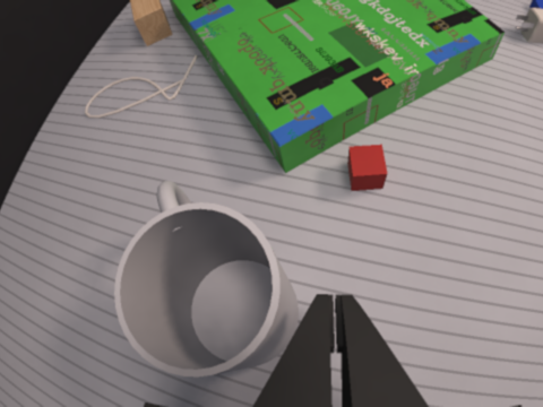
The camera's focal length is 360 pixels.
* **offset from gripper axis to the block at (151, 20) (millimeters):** left by 180; up by 127
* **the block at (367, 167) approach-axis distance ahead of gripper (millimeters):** 105
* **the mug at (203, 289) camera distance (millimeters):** 230
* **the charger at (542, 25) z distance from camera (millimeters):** 282
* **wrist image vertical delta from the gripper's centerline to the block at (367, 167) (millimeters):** up by 19
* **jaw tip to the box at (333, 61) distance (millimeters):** 182
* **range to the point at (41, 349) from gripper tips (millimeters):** 246
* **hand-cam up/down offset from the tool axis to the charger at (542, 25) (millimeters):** up by 140
